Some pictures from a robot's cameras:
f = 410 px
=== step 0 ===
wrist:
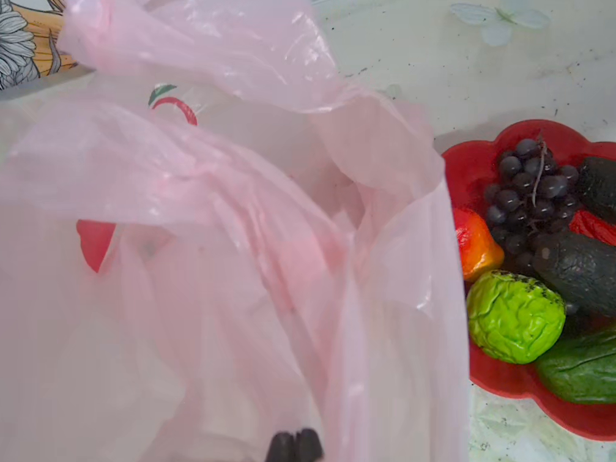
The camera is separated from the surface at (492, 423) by 35.2 cm.
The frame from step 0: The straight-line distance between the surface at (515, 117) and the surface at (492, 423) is 30.2 cm.
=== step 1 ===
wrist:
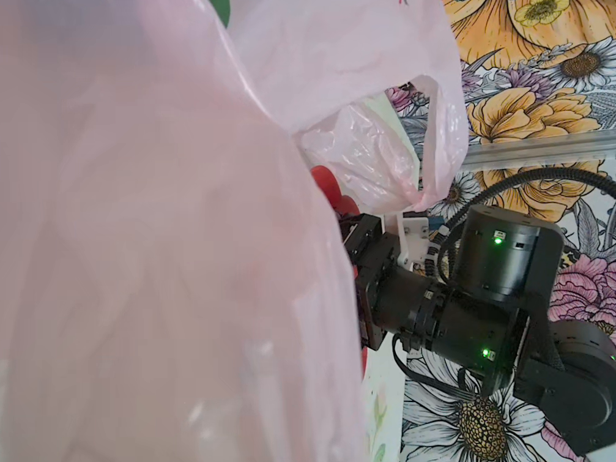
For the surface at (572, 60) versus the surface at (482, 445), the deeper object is the surface at (482, 445).
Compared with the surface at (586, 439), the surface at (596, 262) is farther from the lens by 48.4 cm.
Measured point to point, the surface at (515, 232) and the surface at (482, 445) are 61.7 cm apart.
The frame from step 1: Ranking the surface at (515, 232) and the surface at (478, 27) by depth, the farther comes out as the surface at (478, 27).
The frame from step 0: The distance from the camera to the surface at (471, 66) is 49.5 cm.
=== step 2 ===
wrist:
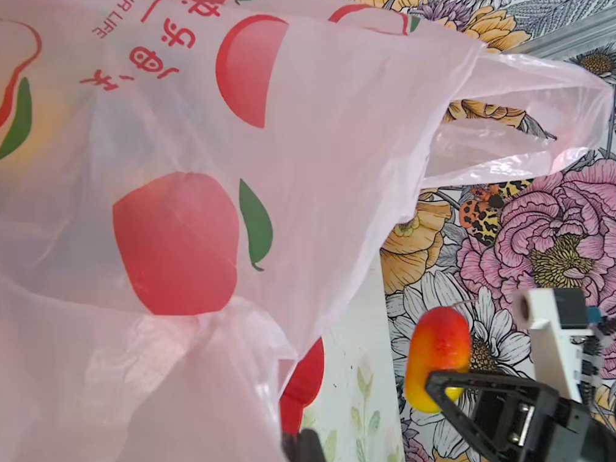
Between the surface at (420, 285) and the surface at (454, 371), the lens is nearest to the surface at (454, 371).
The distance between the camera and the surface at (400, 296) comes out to 87.9 cm.
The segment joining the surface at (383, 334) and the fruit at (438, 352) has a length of 45.1 cm.
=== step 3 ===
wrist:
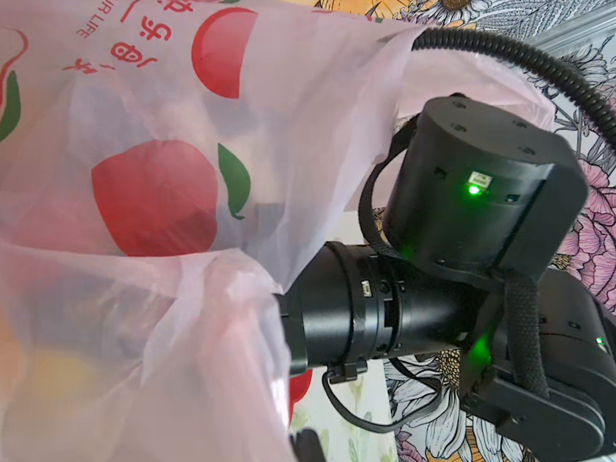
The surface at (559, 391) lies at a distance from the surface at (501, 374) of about 2.7 cm.
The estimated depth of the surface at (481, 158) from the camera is 15.3 cm.
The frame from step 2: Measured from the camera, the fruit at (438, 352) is 33.4 cm away.
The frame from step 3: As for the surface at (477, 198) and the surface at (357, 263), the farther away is the surface at (357, 263).
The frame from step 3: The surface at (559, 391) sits 18.7 cm from the camera.
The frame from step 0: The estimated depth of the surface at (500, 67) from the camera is 49.2 cm.
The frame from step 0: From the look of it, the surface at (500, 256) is 37.1 cm from the camera.
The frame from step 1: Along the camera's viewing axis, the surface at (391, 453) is 71.9 cm out.
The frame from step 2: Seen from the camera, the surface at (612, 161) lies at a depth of 71.6 cm.
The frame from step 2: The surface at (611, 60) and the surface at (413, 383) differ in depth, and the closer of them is the surface at (413, 383).
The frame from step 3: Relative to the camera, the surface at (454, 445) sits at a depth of 78.4 cm.
